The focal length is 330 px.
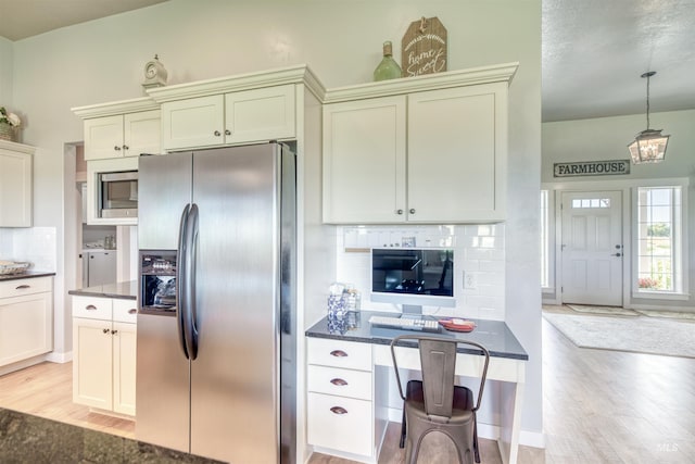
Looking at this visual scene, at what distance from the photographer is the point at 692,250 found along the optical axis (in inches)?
218

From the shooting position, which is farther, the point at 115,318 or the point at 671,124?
the point at 671,124

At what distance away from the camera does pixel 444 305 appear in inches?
81.7

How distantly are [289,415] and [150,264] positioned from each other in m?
1.22

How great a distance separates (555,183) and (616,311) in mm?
2440

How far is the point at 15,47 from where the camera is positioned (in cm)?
363

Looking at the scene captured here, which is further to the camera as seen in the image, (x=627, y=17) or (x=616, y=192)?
(x=616, y=192)

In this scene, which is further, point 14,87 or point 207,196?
point 14,87

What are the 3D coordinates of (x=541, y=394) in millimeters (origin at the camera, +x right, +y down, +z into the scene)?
(1274, 1071, 2148)

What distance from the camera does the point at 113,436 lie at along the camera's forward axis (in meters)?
0.75

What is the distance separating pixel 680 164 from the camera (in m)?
5.59

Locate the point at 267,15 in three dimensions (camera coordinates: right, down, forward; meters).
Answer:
(-0.66, -1.77, 2.68)

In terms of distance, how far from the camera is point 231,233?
1806 millimetres

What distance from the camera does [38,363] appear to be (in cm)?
342

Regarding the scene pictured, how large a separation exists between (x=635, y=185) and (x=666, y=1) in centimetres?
390

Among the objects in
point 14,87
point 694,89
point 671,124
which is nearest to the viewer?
point 14,87

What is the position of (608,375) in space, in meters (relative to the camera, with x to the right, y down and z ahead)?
(2.57, 1.41, 3.21)

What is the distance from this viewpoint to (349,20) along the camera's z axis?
2465mm

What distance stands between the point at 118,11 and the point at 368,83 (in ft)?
9.02

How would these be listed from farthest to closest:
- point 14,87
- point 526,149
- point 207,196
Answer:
point 14,87, point 526,149, point 207,196

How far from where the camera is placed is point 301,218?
6.35ft

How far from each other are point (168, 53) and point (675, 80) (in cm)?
626

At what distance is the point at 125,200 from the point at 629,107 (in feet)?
23.6
